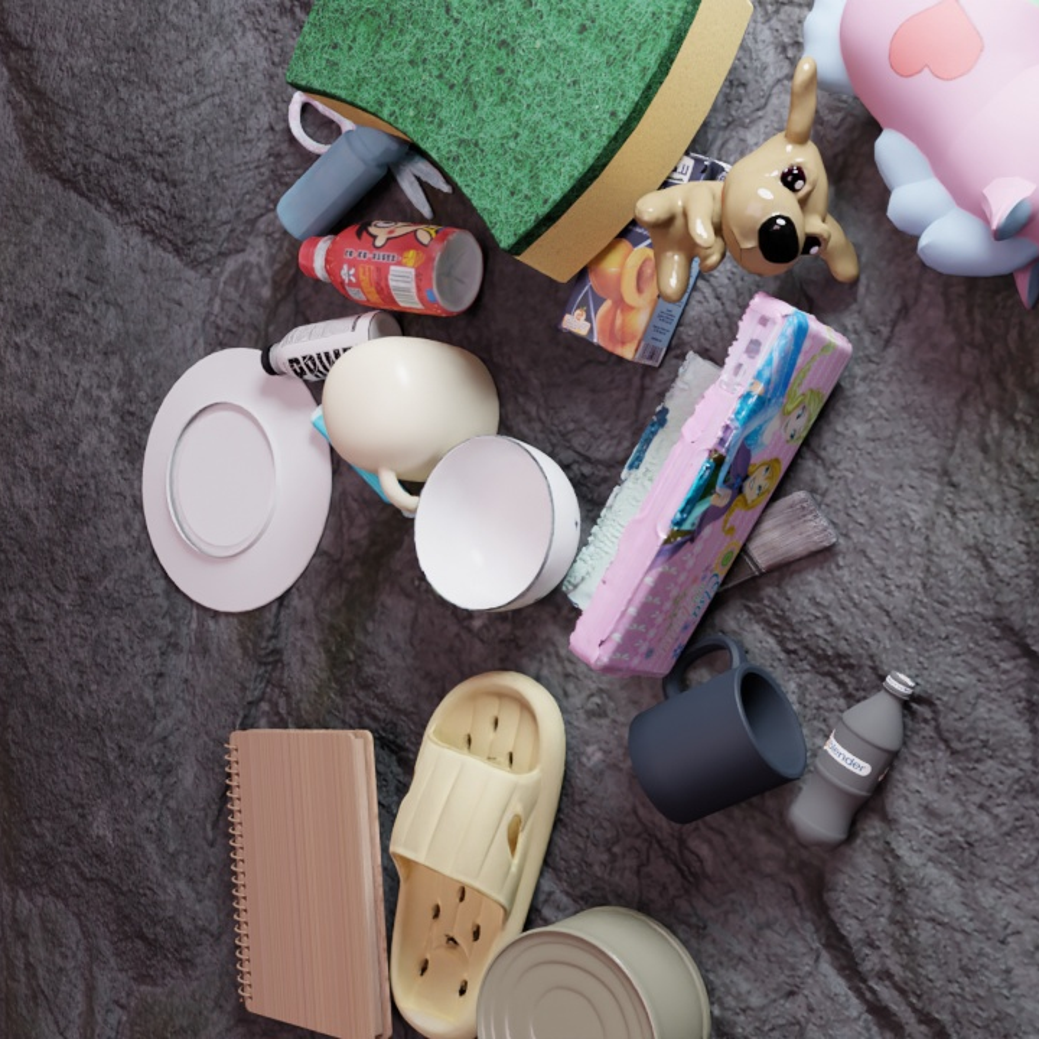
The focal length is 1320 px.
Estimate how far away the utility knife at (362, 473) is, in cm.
96.3
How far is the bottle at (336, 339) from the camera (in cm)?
97.0
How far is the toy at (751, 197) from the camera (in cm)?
73.0
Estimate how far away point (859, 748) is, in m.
0.726
